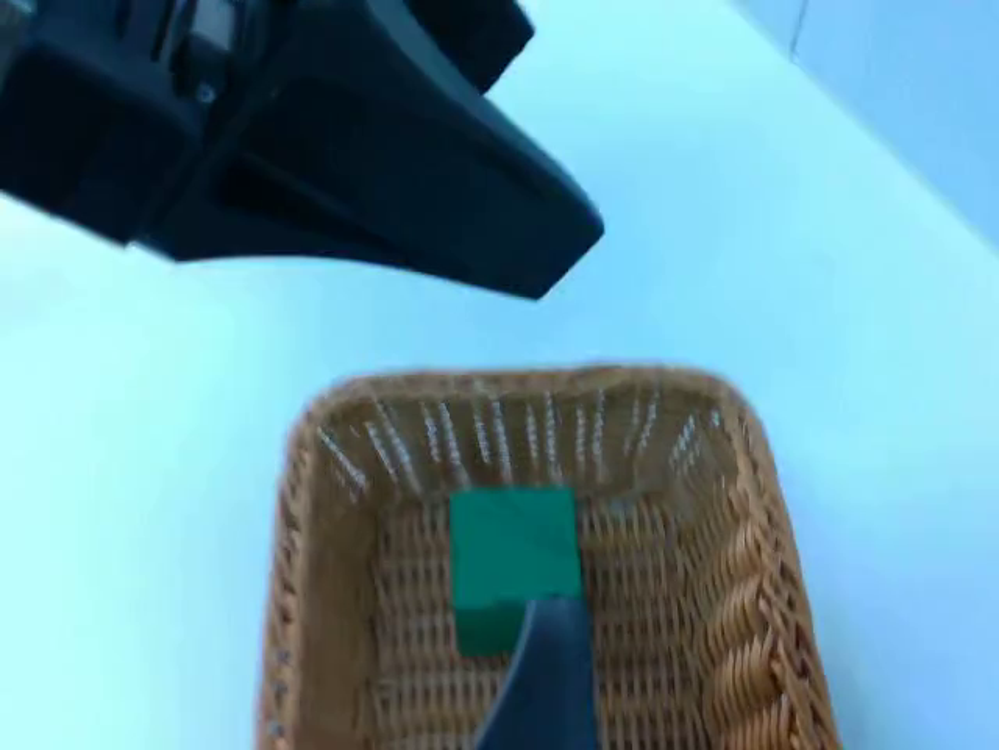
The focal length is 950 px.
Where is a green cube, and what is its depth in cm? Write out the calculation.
Location: (515, 547)
Edges: (451, 573), (579, 570)
Size in pixels = √((579 − 451)² + (573 − 570)²) = 128 px
Physical size ≈ 4.8 cm
Depth = focal length × physical size ÷ size in pixels = 950 × 4.8 ÷ 128 = 35.6 cm
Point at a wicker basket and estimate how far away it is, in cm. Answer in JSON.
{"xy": [706, 657], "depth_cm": 38.3}
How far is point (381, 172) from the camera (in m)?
0.143
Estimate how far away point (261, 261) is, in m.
0.520
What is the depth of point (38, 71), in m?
0.104
